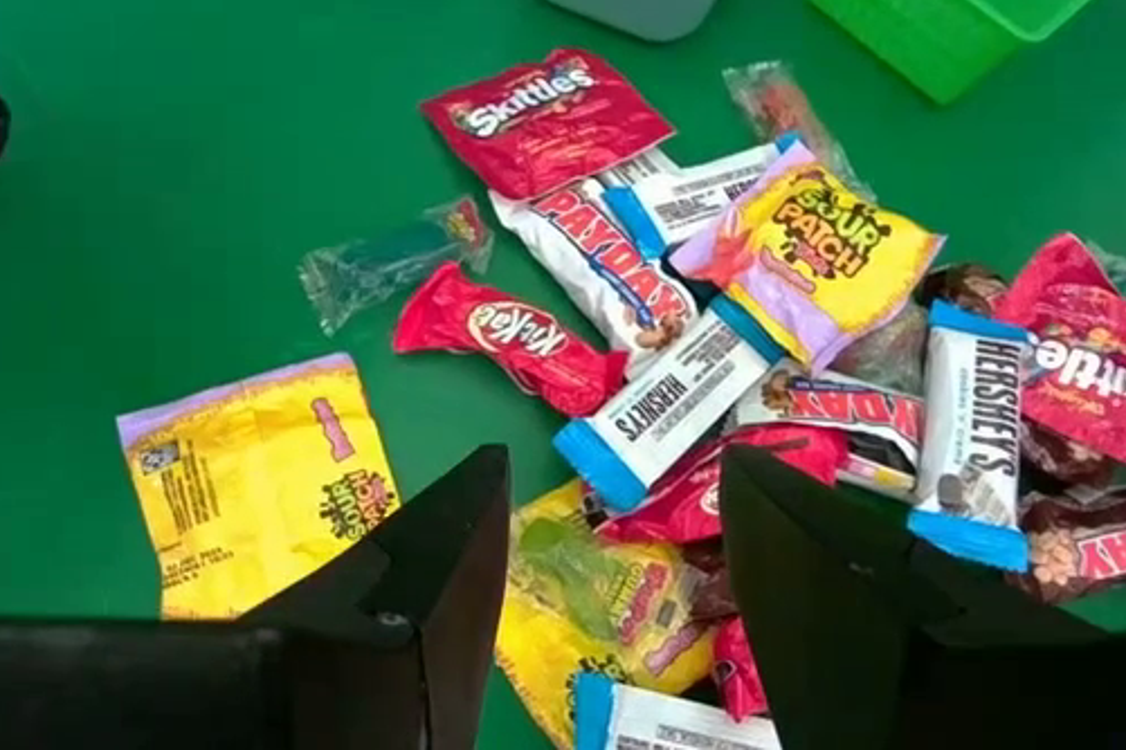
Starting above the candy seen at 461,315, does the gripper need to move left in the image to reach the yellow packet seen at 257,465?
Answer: Yes.
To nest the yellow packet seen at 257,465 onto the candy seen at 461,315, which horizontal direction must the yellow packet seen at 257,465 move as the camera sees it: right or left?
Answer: Right.
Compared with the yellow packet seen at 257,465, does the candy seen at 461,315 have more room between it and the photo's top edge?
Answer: No.
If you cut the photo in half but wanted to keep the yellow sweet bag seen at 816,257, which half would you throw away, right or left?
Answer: Left.
